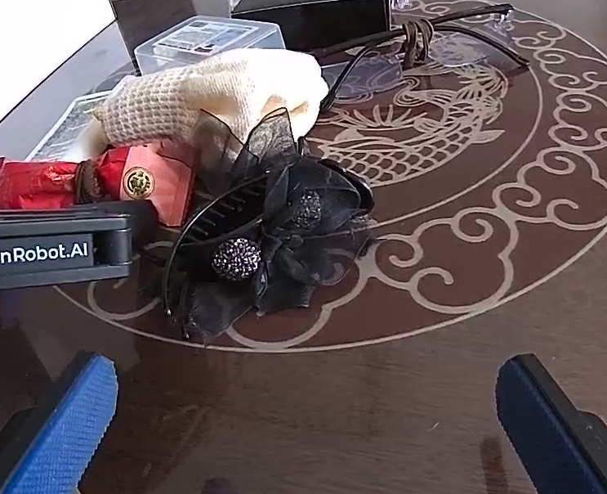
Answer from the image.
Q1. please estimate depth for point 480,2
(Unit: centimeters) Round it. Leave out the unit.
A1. 33

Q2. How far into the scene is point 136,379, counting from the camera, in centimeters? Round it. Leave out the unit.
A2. 16

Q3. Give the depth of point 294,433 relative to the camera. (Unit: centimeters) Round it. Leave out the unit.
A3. 14

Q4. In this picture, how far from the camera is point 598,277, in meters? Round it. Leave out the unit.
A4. 0.15

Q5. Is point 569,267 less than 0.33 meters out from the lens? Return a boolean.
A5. True

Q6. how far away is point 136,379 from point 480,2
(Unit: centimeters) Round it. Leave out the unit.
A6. 34

